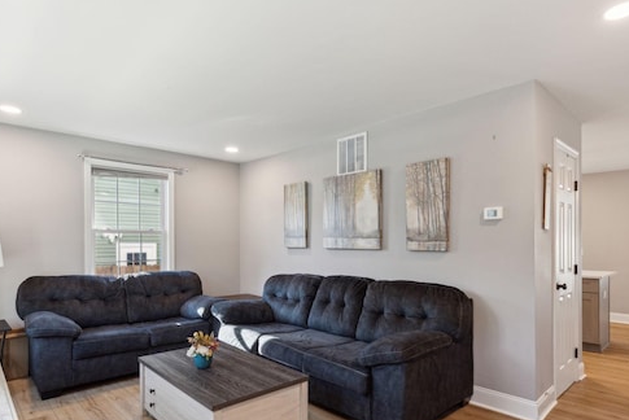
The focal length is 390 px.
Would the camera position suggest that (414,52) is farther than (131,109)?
No

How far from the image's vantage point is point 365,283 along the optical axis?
12.1ft

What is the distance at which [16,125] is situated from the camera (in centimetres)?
395

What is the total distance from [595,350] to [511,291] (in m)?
2.80

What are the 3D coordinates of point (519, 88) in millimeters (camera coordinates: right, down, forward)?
(1528, -897, 2972)

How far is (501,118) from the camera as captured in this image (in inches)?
120

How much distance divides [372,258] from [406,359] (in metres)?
1.54

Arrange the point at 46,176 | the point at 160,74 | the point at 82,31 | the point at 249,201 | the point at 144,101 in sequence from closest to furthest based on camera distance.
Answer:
the point at 82,31, the point at 160,74, the point at 144,101, the point at 46,176, the point at 249,201

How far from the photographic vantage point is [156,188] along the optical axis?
4.96 metres

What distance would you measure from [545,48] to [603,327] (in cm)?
392

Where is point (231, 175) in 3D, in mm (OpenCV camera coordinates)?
(-1210, -488, 5711)

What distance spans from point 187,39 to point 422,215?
2.27 metres

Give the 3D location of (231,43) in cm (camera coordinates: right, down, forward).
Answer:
(-50, -99, 239)

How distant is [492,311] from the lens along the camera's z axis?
3006 millimetres

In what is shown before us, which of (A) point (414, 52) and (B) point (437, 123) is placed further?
(B) point (437, 123)

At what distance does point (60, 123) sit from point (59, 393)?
2.53 m

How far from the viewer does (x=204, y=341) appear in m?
2.58

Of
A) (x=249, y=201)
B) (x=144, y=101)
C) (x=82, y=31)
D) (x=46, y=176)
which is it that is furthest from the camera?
(x=249, y=201)

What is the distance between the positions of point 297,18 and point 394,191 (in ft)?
6.61

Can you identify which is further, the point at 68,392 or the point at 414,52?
the point at 68,392

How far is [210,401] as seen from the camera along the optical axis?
6.88 feet

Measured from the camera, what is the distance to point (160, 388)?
2.64 m

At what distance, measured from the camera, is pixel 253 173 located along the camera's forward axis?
5569mm
